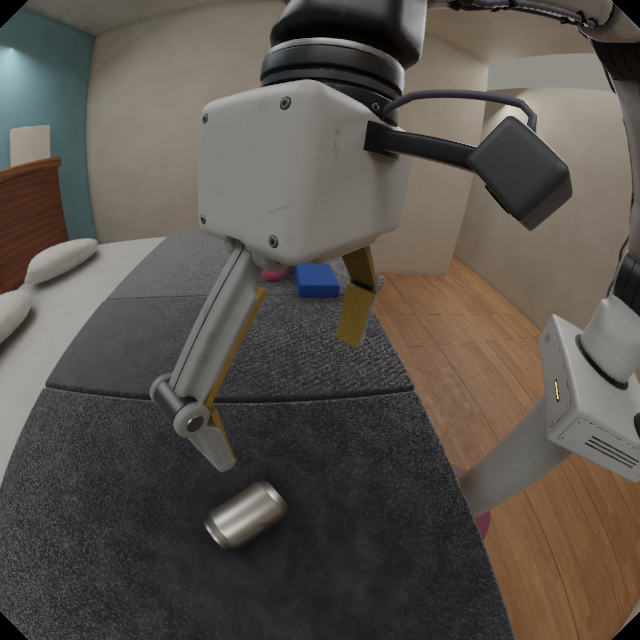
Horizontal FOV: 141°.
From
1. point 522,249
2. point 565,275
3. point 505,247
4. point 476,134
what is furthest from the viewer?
point 505,247

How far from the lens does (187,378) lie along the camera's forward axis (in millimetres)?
90

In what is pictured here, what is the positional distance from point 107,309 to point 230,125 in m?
0.898

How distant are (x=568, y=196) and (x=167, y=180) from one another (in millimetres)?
2494

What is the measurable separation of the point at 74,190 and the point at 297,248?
2726 millimetres

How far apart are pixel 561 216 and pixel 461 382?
2062 millimetres

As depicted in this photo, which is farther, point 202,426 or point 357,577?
point 357,577

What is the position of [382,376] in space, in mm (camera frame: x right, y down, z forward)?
(142, 128, 571)

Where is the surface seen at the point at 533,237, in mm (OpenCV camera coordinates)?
(2303, -890, 2052)

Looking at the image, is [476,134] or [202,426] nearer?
[202,426]

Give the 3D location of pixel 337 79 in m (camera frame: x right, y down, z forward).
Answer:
(0.006, -0.082, 0.062)

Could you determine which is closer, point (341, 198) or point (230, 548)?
point (341, 198)

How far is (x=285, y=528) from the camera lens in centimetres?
29.5

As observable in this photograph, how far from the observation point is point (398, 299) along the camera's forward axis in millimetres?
2212

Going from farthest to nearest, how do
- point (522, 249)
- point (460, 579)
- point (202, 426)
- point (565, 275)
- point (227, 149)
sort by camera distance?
point (522, 249) → point (565, 275) → point (460, 579) → point (202, 426) → point (227, 149)

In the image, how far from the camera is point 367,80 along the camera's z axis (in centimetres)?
6.3

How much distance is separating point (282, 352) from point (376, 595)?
52.8cm

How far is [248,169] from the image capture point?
0.230 ft

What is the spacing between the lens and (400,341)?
68.03 inches

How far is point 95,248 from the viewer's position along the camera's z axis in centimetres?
102.5

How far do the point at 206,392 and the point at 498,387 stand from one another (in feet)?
6.064

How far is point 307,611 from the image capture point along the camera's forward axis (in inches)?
7.40

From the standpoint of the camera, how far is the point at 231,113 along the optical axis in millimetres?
64
